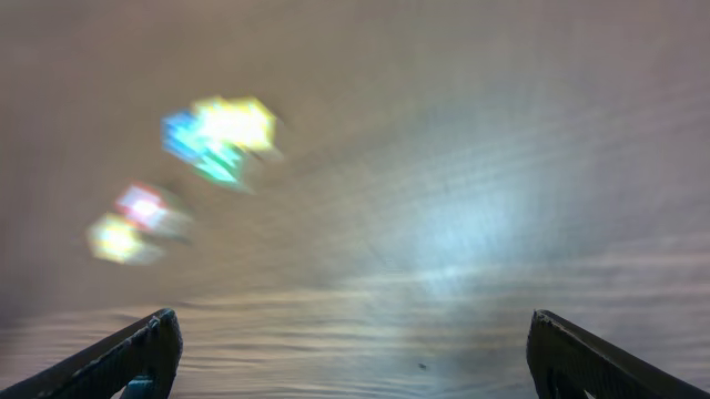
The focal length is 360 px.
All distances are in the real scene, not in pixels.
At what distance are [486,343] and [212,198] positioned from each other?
0.252 meters

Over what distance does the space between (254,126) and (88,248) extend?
0.234 m

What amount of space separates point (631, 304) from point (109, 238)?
398 mm

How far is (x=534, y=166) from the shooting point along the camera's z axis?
0.799 ft

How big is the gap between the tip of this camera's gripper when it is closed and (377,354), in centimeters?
17.5

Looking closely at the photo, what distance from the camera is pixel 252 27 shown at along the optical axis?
13.93 inches

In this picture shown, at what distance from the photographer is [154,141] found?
0.365 m

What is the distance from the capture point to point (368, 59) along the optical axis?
303 millimetres

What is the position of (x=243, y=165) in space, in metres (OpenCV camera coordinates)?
(-0.089, -0.027, 0.295)

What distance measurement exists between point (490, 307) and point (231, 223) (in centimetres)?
21.8

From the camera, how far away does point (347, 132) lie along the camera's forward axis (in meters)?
0.296

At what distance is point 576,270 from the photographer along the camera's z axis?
22.3 cm

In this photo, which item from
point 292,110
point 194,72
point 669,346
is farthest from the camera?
point 194,72

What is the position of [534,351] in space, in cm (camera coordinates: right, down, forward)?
(4.7, 4.0, 9.2)

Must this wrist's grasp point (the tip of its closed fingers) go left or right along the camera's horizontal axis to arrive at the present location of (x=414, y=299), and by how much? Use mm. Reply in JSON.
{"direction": "right", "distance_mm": 44}

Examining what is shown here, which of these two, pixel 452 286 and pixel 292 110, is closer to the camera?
pixel 452 286

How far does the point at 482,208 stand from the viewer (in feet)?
0.817

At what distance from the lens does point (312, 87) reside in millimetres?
316

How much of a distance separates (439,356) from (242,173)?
0.669 ft

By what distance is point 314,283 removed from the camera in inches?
10.95

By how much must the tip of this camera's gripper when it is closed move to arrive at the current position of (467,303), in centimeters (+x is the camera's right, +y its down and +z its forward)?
(7.8, 3.6, 14.5)

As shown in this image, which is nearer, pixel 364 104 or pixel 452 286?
pixel 452 286

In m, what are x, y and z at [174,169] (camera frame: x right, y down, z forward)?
(-0.173, -0.028, 0.349)

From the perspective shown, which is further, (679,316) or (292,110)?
(292,110)

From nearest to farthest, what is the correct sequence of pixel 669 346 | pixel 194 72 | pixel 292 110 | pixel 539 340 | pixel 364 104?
pixel 539 340 → pixel 669 346 → pixel 364 104 → pixel 292 110 → pixel 194 72

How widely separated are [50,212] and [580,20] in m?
0.537

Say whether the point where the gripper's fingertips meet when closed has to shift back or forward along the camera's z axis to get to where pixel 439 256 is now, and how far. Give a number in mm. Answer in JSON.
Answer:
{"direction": "forward", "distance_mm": 157}
